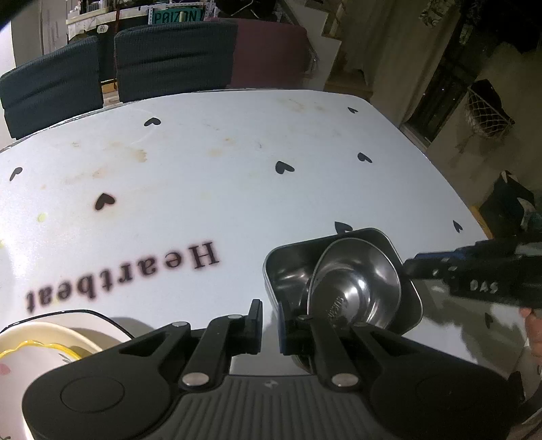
(1) Depth estimate for the white table located at 236,189, please.
Solution: I'd estimate 29.4 cm.
(2) Checking: how far is the round steel bowl located at 358,281 from my camera right now?
Solution: The depth is 17.9 cm.
(3) Give me the depth of the white dish located at 84,325.
Solution: 15.0 cm from the camera.
(4) Less than 50 cm from the camera: is that where the point at 166,213 is? Answer yes or no.
Solution: yes
(5) What's the camera's distance to the point at 215,151?
Solution: Estimated at 32.4 cm.
